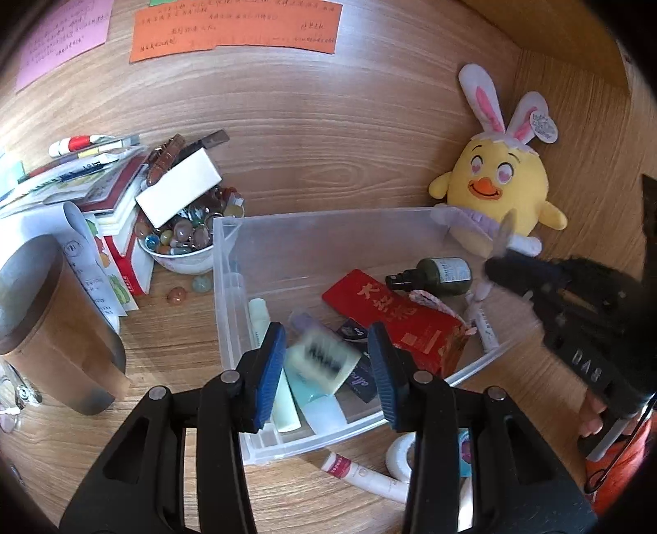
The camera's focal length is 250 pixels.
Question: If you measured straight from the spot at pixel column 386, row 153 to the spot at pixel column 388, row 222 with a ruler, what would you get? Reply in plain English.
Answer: Close to 13.1cm.

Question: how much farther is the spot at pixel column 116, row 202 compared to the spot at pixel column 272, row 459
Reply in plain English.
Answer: Depth difference is 5.2cm.

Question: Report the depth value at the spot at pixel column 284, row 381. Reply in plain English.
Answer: Close to 15.5cm.

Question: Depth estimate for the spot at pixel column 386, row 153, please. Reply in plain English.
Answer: I'd estimate 30.4cm.

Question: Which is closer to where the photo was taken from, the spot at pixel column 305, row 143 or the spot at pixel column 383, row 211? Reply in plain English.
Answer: The spot at pixel column 383, row 211 is closer.

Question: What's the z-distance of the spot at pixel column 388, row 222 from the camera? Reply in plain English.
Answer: About 23.2cm from the camera.

